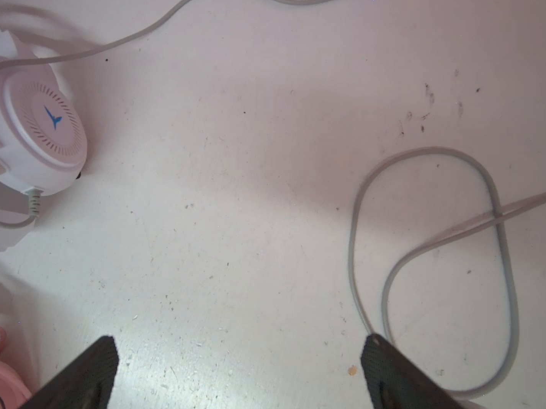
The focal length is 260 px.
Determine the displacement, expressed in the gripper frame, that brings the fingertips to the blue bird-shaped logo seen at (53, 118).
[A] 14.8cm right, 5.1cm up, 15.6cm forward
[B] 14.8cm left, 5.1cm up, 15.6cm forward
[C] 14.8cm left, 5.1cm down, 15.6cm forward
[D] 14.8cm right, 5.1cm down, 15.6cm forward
[B] 14.8cm left, 5.1cm up, 15.6cm forward
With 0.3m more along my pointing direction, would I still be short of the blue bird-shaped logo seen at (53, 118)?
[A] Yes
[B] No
[B] No
